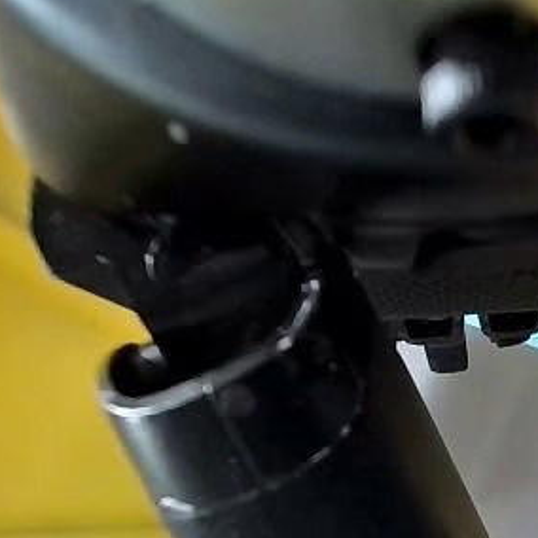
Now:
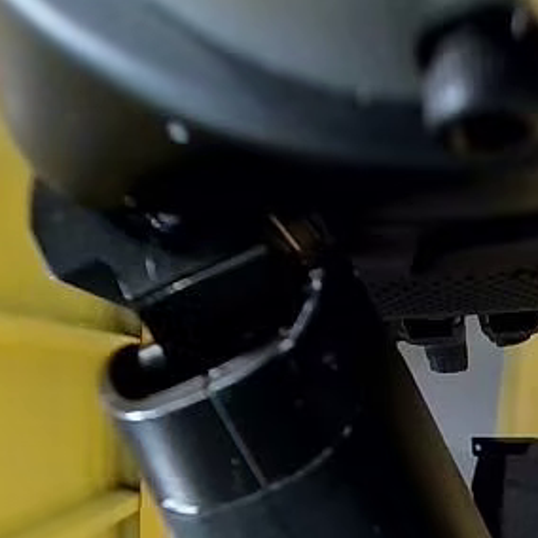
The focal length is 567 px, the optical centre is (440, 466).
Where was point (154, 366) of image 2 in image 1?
on the gripper
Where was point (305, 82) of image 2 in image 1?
on the gripper
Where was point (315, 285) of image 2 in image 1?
on the gripper
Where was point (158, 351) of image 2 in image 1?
on the gripper
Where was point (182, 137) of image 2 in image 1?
on the gripper
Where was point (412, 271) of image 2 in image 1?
on the gripper
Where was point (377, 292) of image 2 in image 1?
on the gripper
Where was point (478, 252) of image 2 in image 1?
on the gripper
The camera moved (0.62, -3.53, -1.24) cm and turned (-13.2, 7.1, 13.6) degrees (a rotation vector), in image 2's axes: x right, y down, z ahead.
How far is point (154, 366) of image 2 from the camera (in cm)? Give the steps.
Match in image 1: it moves with the camera, so can't triangulate
Depth ≈ 6.2 cm
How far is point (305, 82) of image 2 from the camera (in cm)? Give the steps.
Match in image 1: it moves with the camera, so can't triangulate
Depth ≈ 4.5 cm
